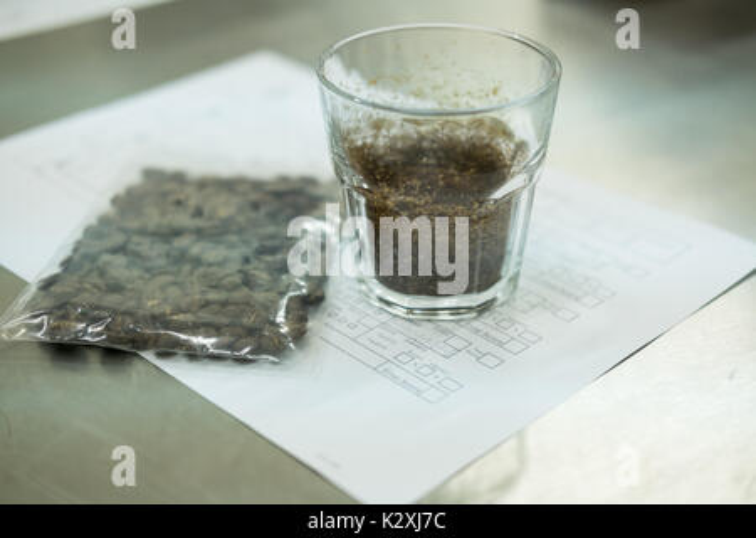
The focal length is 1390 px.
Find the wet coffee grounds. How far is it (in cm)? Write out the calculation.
Pixel: (442, 192)
Opposite edges: (402, 133), (498, 281)
Size in pixels = sqrt((498 - 402)^2 + (281 - 133)^2) = 176 px
Real size: about 6.1 cm
Depth = focal length * real size / size in pixels = 1390 * 6.1 / 176 = 48.2 cm
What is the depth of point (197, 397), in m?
0.462
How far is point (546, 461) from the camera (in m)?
0.437
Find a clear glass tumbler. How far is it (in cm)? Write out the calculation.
Pixel: (439, 158)
Opposite edges: (435, 316), (439, 24)
Size in pixels = sqrt((439 - 435)^2 + (316 - 24)^2) = 292 px
Real size: about 10.2 cm
Depth = focal length * real size / size in pixels = 1390 * 10.2 / 292 = 48.6 cm
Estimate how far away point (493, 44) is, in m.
0.514
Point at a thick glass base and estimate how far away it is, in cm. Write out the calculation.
Pixel: (437, 301)
Opposite edges: (372, 301), (513, 293)
Size in pixels = sqrt((513 - 372)^2 + (301 - 293)^2) = 141 px
Real size: about 5.0 cm
Depth = focal length * real size / size in pixels = 1390 * 5.0 / 141 = 49.3 cm
